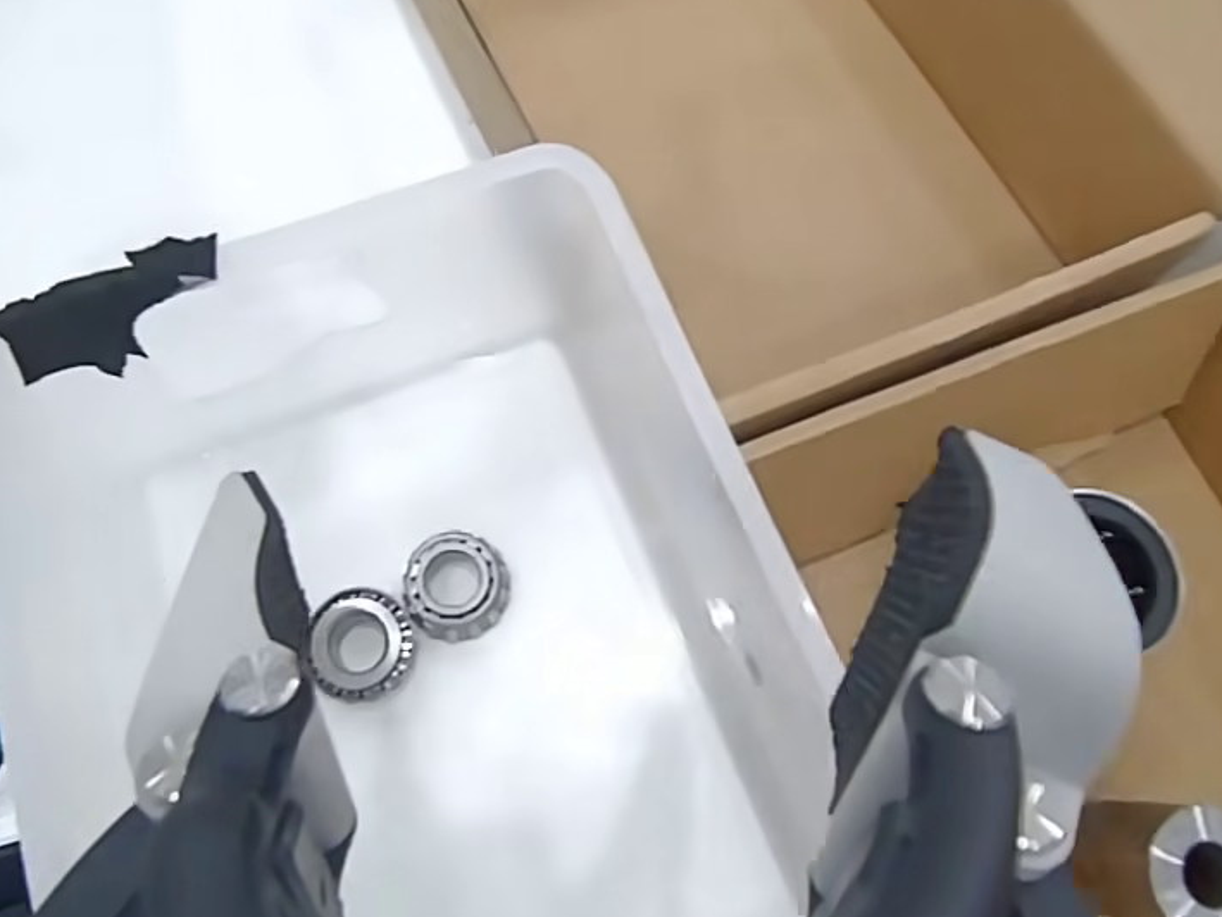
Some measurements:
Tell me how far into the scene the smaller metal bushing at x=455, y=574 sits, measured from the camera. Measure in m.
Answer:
0.289 m
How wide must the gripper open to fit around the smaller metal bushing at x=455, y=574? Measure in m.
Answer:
0.036 m
